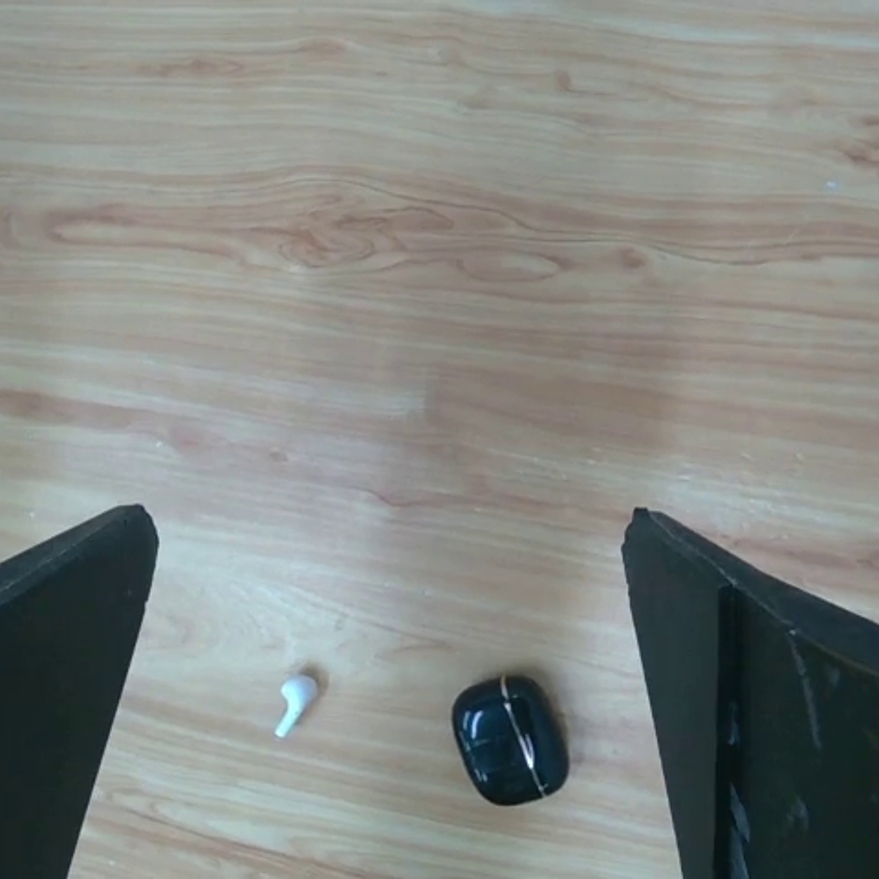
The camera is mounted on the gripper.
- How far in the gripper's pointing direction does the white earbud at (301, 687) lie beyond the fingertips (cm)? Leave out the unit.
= 6.3
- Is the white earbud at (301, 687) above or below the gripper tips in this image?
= Below.
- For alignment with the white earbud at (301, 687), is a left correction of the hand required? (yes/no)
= Yes.
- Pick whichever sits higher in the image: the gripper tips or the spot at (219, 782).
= The gripper tips.
